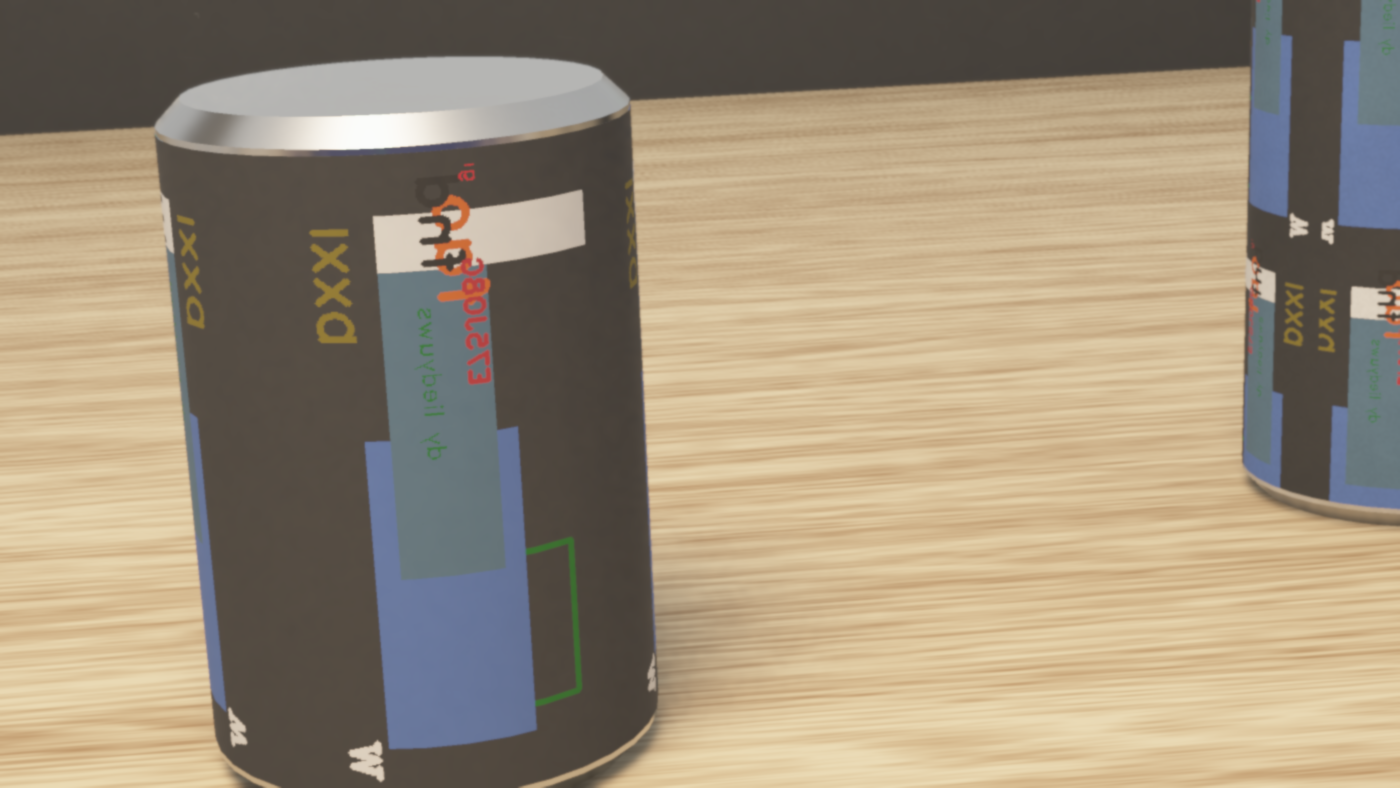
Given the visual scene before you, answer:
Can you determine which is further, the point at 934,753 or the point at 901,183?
the point at 901,183

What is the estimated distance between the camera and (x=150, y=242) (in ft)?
2.713

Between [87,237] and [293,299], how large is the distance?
1.717 ft

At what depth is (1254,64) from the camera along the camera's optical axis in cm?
48.6

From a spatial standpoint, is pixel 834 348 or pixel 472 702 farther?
pixel 834 348

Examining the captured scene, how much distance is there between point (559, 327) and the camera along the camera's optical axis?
0.353 metres

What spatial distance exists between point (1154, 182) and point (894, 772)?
1.710ft

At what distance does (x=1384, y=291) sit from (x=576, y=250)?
0.192m

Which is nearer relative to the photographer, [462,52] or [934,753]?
[934,753]

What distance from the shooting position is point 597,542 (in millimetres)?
367

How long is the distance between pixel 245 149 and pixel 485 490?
61 mm

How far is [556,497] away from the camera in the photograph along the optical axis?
359mm

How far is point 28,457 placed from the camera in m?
0.572

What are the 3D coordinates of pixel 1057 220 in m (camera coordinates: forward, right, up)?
(0.801, 0.121, 0.059)

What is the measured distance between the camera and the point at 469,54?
1.101 metres

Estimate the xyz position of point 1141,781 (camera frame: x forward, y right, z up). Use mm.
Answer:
(371, 69, -61)

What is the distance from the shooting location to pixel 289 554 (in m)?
0.356
